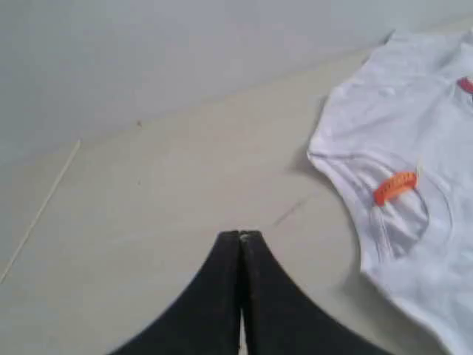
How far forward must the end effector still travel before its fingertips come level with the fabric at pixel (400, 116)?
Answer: About 35.6 centimetres
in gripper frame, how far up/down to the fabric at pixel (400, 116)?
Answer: Down: 3.8 centimetres
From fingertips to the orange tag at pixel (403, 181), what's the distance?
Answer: About 28.8 centimetres
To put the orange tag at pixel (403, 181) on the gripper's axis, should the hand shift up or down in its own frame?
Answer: Down
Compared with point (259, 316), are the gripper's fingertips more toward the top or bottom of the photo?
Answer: Top
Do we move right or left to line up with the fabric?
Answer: Right
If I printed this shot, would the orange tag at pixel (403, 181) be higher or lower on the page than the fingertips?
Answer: Higher
